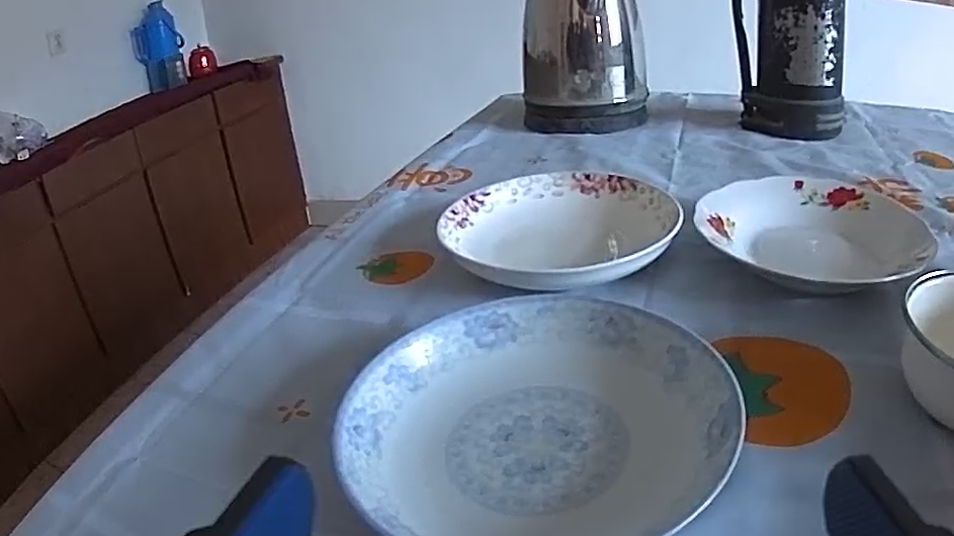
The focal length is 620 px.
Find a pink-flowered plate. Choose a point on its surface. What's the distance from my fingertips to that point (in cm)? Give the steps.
Where the fingertips would meet: at (564, 446), depth ≈ 13.1 cm
Pink-flowered plate: at (541, 230), depth ≈ 48.9 cm
Ahead = object depth - fingertip depth = 48.9 - 13.1 = 35.8 cm
Right of the fingertips ≈ -1.9 cm
Down from the fingertips ≈ -7.8 cm
Distance = √(ahead² + right² + down²) = √(35.8² + (-1.9)² + (-7.8)²) = 36.7 cm
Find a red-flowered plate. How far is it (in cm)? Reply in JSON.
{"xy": [816, 235], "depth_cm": 45.8}
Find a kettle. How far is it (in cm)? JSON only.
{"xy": [581, 24], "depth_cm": 68.2}
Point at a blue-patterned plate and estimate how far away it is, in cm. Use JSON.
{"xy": [546, 435], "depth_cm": 28.2}
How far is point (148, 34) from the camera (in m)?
1.925
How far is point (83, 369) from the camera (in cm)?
148.8
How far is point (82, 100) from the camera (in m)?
1.749
